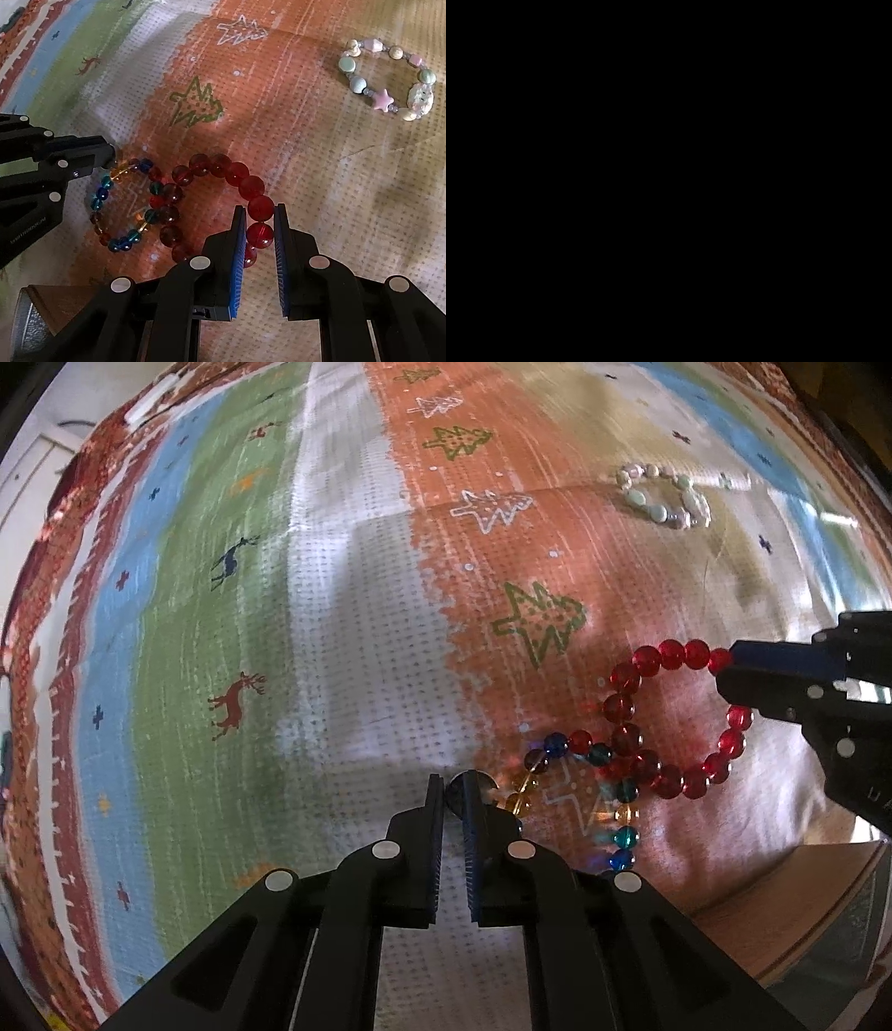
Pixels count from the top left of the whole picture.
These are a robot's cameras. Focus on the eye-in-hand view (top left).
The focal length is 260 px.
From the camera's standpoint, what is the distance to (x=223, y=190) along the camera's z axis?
14.8 centimetres

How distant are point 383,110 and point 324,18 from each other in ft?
0.275

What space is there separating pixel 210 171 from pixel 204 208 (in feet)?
0.072

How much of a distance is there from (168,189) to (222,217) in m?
0.039

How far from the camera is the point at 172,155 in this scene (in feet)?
0.535

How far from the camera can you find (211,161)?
5.86 inches

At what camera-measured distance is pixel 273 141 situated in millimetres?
145

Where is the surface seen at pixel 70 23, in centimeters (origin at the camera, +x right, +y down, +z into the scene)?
(-21.5, -19.6, 25.2)

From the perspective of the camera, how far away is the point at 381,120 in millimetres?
126

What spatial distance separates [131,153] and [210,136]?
59 mm

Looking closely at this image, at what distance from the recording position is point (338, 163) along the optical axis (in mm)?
131

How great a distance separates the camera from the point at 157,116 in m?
0.172

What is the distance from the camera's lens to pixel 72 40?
0.237m

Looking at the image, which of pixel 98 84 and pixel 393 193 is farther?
pixel 98 84

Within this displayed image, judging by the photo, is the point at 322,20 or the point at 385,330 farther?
the point at 322,20

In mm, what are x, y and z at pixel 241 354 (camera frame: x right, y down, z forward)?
(6, 102, 126)

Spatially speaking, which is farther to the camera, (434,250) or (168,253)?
(168,253)
